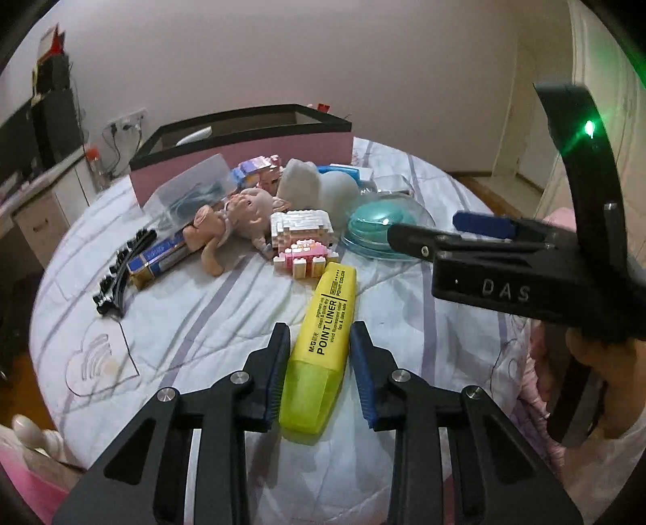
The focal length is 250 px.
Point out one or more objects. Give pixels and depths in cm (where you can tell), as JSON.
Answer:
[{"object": "blue packet", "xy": [161, 254], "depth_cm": 15.5}, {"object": "clear case", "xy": [193, 190]}, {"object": "table", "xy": [202, 331], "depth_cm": 12.5}, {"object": "black hair clip", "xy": [120, 270], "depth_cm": 14.5}, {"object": "block toy", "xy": [300, 234], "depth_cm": 16.6}, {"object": "big yellow highlighter", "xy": [323, 343], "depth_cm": 10.6}]

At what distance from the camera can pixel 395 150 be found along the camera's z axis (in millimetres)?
378

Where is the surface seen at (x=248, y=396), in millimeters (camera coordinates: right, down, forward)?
(-22, 41, 68)

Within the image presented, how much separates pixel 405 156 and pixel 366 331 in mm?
349

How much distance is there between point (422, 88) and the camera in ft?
4.748

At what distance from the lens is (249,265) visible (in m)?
0.167

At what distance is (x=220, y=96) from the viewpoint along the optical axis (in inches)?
40.64

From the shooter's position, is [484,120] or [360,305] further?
[484,120]

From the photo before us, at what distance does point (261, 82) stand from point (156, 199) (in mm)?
1348

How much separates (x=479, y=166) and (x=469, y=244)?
10.181 feet

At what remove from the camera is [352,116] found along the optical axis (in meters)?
1.436

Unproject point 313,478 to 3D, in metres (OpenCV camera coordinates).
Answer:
(-0.002, 0.087, 0.074)

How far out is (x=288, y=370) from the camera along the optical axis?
9.8 cm

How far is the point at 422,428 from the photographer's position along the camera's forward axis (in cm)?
5.0

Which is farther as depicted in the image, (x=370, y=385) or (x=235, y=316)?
(x=235, y=316)

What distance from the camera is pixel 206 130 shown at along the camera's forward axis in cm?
26.4

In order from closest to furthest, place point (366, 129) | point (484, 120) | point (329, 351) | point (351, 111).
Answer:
point (329, 351), point (351, 111), point (366, 129), point (484, 120)

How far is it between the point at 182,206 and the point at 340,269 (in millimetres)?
118
